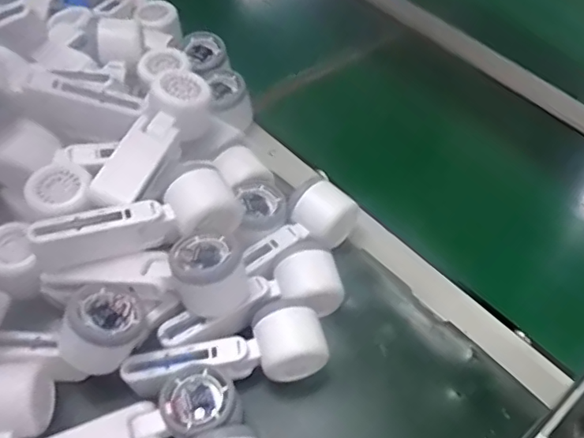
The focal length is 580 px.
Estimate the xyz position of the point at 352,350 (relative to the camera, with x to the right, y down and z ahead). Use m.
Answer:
(0.056, 0.122, 0.523)

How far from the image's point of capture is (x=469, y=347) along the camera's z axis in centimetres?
51.7

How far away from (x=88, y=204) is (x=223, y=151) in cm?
16.4

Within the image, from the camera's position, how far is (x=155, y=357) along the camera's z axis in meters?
0.483

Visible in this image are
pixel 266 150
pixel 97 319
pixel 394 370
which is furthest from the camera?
pixel 266 150

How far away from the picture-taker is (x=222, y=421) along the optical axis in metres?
0.434

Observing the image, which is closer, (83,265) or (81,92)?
(83,265)

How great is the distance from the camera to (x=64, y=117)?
0.553m

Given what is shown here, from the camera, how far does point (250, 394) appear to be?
19.45 inches

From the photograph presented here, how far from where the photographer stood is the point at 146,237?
0.505m

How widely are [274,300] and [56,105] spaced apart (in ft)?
0.848

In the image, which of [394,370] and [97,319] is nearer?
[97,319]

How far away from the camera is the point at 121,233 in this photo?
486 millimetres

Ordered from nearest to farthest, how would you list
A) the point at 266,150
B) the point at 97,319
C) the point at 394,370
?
the point at 97,319 → the point at 394,370 → the point at 266,150

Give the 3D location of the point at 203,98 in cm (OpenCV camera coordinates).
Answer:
(-8.3, -11.4, 57.6)

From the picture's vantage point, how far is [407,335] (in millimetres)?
529

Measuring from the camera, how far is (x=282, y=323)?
1.568ft

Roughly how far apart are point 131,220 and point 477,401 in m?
0.331

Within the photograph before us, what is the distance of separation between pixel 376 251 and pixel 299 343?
0.161 m

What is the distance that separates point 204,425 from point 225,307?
0.352 ft

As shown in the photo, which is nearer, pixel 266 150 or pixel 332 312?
pixel 332 312

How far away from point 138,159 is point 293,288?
0.174 metres

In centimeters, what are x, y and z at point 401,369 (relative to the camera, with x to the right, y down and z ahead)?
(9.9, 13.7, 51.0)
